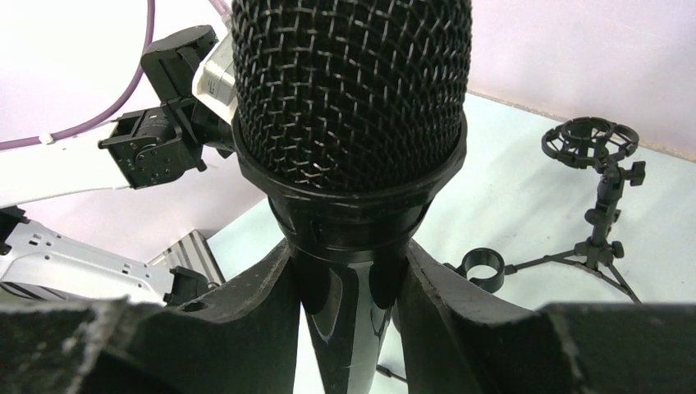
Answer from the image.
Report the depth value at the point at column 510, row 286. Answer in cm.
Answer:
50.9 cm
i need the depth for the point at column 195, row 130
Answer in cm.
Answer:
35.1 cm
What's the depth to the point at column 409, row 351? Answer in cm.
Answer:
10.2 cm
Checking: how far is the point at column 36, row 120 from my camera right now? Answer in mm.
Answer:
595 mm
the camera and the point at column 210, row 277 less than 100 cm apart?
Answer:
Yes
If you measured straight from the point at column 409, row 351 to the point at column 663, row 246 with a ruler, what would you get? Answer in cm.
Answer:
55.4 cm
